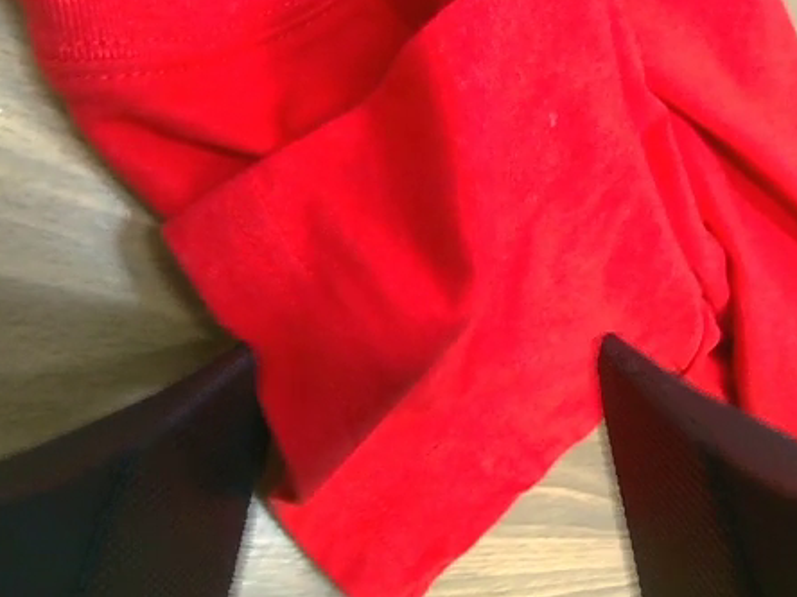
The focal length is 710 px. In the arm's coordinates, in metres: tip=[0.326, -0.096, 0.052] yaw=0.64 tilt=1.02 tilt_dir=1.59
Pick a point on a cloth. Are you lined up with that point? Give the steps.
Cloth: pixel (460, 95)
Spot straight below the gripper: (430, 349)
Offset right in the picture ≈ 0.003 m
Offset up in the picture ≈ 0.053 m
Picture right, in the arm's axes = (cos(yaw), sin(yaw)) = (cos(0.64), sin(0.64)) = (0.802, 0.597)
Picture up, in the arm's axes = (-sin(yaw), cos(yaw)) = (-0.597, 0.802)
Move = offset right × picture right + offset up × picture up = 0.003 × (0.802, 0.597) + 0.053 × (-0.597, 0.802) = (-0.029, 0.044) m
Goal = tip + move = (0.326, -0.096) + (-0.029, 0.044) = (0.297, -0.052) m
Length of the move = √((-0.029)² + 0.044²) = 0.053 m
Lined up (within 0.02 m)? 0.053 ≥ 0.02, so no
